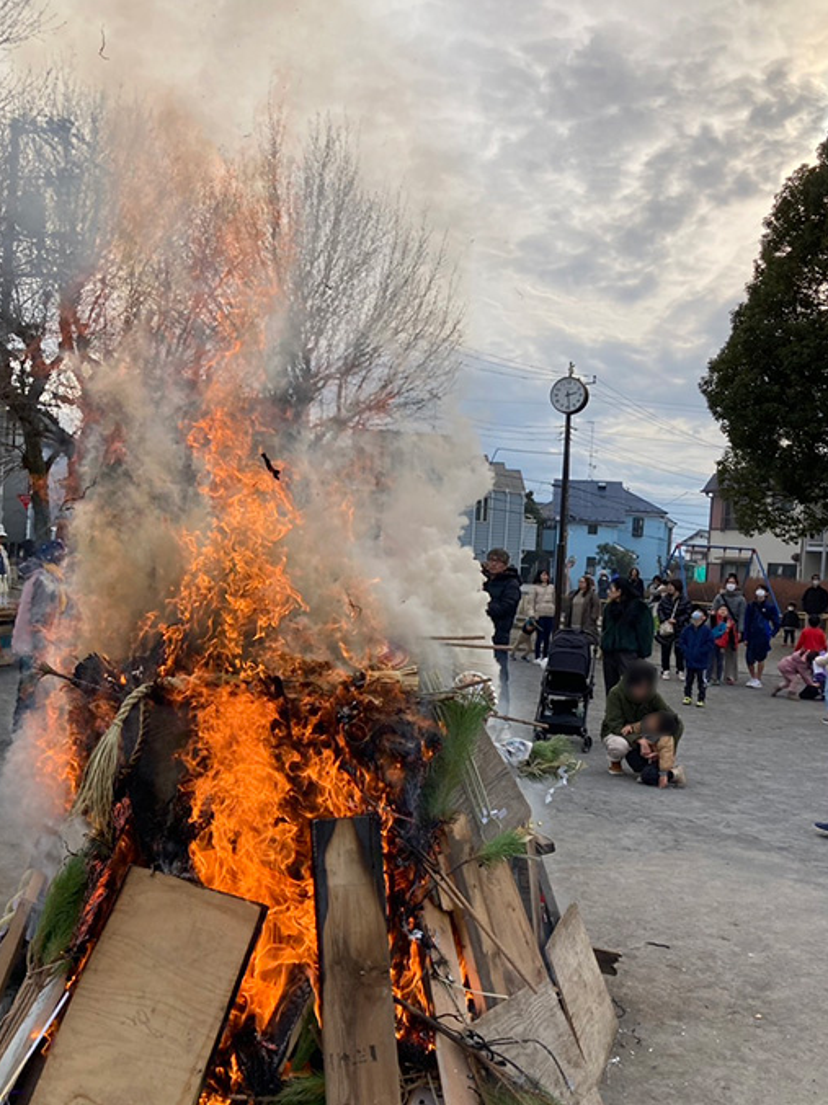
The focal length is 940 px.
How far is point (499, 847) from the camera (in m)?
3.822
